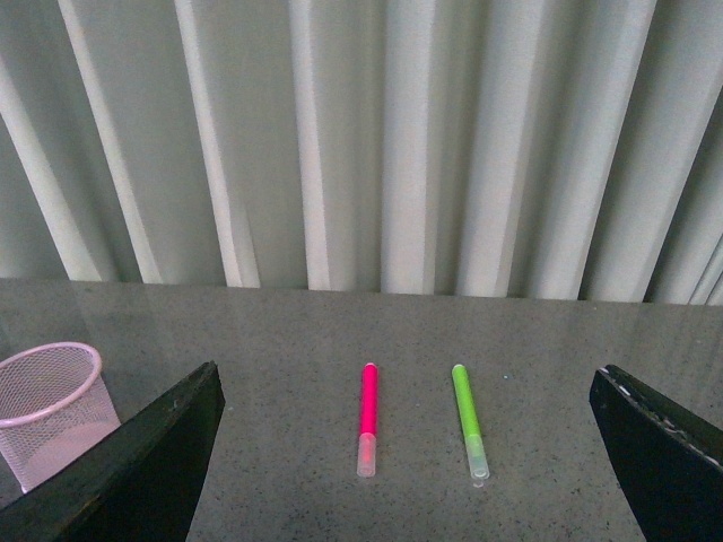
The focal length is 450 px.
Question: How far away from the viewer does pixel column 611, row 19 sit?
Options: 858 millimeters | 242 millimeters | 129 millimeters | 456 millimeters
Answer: 456 millimeters

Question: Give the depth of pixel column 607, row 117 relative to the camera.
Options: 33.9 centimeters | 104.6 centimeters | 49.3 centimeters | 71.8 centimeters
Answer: 49.3 centimeters

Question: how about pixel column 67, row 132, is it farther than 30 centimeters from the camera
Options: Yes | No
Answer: Yes

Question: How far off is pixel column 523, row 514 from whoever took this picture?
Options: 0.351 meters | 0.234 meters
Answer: 0.351 meters

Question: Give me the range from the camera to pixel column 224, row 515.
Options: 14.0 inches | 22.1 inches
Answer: 14.0 inches

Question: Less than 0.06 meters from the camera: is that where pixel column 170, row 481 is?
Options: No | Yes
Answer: No

